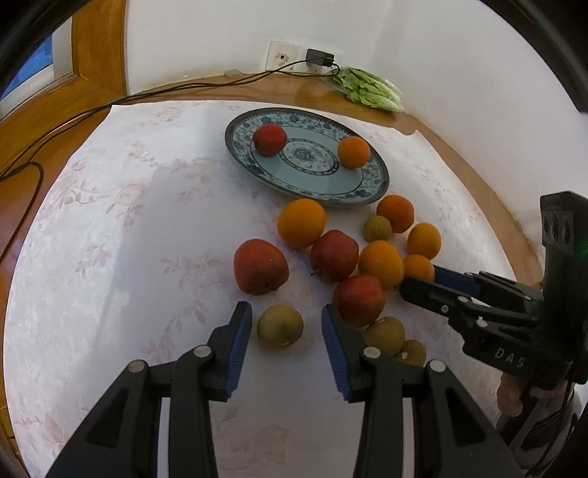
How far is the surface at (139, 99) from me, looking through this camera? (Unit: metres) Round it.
The surface at (139, 99) sits 0.27 m from the camera.
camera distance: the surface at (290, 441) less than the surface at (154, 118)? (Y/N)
Y
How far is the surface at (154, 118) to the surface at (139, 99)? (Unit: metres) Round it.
The surface at (139, 99) lies at a distance from the surface at (154, 118) of about 0.14 m.
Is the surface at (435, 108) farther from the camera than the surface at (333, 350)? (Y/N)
Y
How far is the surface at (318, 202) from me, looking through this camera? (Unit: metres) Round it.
The surface at (318, 202) appears at a camera distance of 0.17 m.
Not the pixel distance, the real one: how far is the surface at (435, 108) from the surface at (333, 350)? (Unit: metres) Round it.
The estimated distance from the surface at (333, 350) to the surface at (435, 108) is 0.78 m.
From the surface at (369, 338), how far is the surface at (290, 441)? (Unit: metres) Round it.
A straight line from the surface at (369, 338) to the surface at (290, 441) would be 0.08 m long.
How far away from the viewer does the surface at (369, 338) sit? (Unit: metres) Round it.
In this image, the depth of the surface at (369, 338) is roughly 0.12 m.
